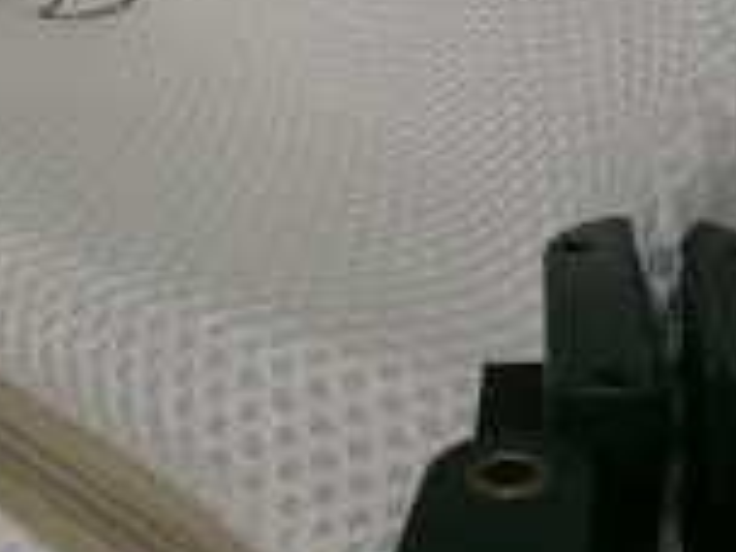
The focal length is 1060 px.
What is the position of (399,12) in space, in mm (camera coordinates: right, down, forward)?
(6, -47, 191)

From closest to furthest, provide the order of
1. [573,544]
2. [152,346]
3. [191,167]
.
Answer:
1. [573,544]
2. [152,346]
3. [191,167]

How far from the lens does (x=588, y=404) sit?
0.076m

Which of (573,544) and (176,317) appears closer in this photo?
(573,544)

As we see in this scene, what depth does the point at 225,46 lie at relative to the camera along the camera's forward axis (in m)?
0.206

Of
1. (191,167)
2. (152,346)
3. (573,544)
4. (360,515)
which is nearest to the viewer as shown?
(573,544)

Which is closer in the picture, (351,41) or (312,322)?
(312,322)

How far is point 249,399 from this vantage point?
0.407 feet

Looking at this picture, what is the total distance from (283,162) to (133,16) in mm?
60

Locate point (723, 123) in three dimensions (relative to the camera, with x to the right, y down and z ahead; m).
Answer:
(0.037, -0.016, 0.105)

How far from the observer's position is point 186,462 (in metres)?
0.127

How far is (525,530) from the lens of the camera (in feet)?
0.213

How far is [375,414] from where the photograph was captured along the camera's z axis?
113 millimetres

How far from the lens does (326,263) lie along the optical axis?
6.08 inches

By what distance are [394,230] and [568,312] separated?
77 millimetres

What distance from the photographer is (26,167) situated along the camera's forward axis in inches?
7.57

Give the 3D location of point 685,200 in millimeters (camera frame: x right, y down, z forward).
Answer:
(32, -8, 103)

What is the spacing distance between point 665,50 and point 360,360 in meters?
0.068

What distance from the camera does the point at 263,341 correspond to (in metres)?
0.128

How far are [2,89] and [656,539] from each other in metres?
0.169

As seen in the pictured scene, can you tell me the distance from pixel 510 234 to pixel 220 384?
0.158 feet

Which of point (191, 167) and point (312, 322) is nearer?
point (312, 322)

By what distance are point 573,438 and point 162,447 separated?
0.067 metres
